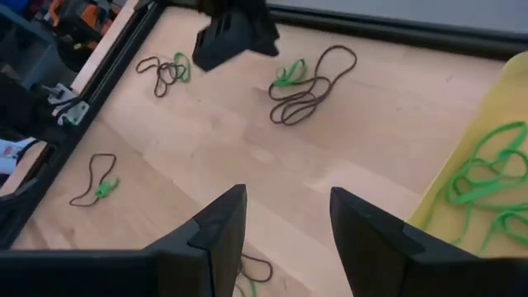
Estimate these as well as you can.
The yellow basket at (487, 140) lies ahead of the gripper tips, along the gripper axis, by 14 centimeters.
To bring the tool in line with the yellow basket at (487, 140), nudge it right.
